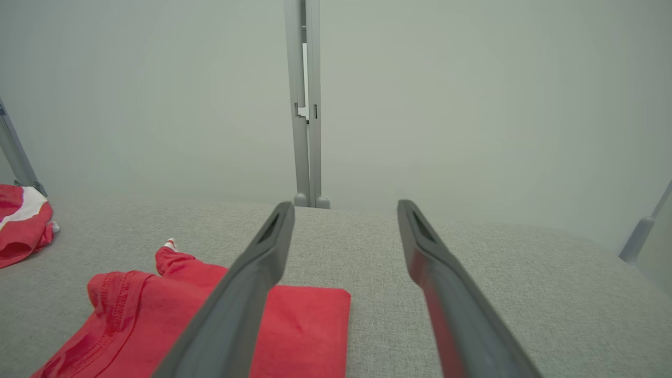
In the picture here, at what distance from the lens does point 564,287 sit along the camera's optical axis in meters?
0.288

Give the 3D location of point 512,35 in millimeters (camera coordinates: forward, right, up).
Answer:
(550, 385, 332)

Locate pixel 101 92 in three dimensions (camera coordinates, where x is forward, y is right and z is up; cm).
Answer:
(73.1, -68.9, 28.2)

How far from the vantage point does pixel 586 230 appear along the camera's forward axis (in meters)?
0.707

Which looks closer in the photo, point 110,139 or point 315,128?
point 315,128

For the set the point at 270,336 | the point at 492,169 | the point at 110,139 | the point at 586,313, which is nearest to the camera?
the point at 270,336

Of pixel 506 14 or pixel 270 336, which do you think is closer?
pixel 270 336

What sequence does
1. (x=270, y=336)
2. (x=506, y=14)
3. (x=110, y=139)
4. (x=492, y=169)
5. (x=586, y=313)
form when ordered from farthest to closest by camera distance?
(x=110, y=139)
(x=492, y=169)
(x=506, y=14)
(x=586, y=313)
(x=270, y=336)

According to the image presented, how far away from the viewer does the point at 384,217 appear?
434mm

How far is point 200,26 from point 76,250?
22.59 inches

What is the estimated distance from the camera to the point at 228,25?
62.3 cm

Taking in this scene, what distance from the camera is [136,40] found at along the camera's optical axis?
0.660m

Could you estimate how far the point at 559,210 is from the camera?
27.39 inches

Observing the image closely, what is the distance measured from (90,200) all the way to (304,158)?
475mm

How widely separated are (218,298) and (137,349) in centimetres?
19.8

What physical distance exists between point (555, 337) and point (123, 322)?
379 mm

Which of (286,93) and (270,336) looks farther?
(286,93)

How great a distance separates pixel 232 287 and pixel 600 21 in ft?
2.731

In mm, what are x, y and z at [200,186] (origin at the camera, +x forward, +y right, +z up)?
(822, -432, 4)

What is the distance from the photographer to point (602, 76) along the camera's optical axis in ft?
1.824

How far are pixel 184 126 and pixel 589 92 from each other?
1.041m

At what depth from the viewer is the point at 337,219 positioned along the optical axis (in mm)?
415

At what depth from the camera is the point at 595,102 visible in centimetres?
58.0
